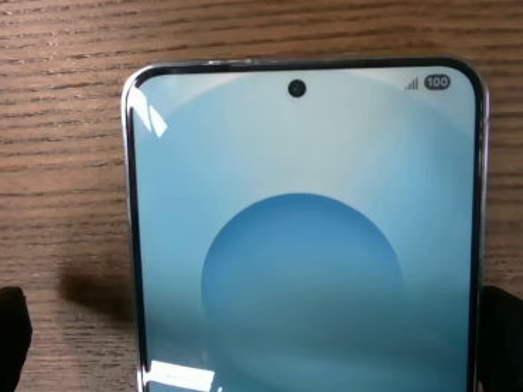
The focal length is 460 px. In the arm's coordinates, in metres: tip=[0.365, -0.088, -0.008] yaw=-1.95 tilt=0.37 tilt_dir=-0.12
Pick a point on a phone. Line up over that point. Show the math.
Phone: pixel (306, 162)
Where the gripper would land: (252, 305)
Offset right in the image ≈ 0.011 m
Offset up in the image ≈ 0.032 m
Image right, in the arm's axes = (cos(yaw), sin(yaw)) = (cos(-1.95), sin(-1.95)) = (-0.370, -0.929)
Image up, in the arm's axes = (-sin(yaw), cos(yaw)) = (0.929, -0.370)
Move = offset right × image right + offset up × image up = 0.011 × (-0.370, -0.929) + 0.032 × (0.929, -0.370) = (0.026, -0.022) m
Goal = tip + move = (0.365, -0.088) + (0.026, -0.022) = (0.391, -0.110) m
Length of the move = √(0.026² + (-0.022)²) = 0.034 m
Lined up already (within 0.02 m)? 0.034 ≥ 0.02, so no
